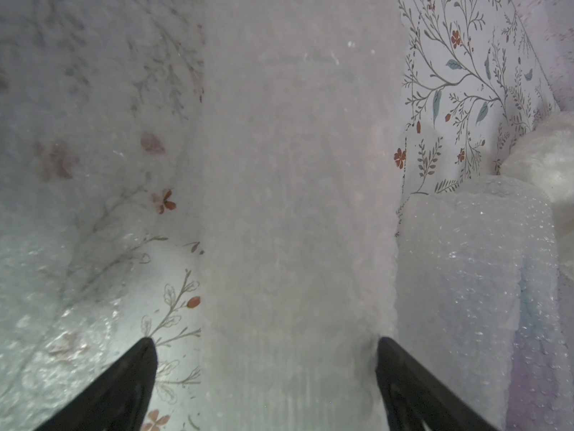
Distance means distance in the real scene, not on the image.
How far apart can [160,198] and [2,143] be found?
59 millimetres

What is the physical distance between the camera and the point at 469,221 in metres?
0.18

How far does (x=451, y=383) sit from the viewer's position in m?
0.17

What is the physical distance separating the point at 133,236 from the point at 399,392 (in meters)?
0.12

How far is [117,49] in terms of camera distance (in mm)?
99

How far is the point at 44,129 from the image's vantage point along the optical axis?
0.292 ft

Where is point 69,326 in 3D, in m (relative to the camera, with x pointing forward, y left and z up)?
(0.100, 0.097, -0.046)

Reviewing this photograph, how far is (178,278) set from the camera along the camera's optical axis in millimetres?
123

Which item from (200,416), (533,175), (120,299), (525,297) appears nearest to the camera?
(120,299)

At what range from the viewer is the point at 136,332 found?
0.11m

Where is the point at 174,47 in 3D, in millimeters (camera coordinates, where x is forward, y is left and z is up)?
(111, 54, 75)

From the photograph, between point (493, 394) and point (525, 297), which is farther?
point (525, 297)

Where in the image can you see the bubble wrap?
(297, 186)

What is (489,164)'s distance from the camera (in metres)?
0.30

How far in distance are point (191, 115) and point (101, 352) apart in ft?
0.38

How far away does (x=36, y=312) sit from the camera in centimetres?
9.3

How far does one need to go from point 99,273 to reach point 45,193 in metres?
0.04

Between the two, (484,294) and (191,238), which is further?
(484,294)
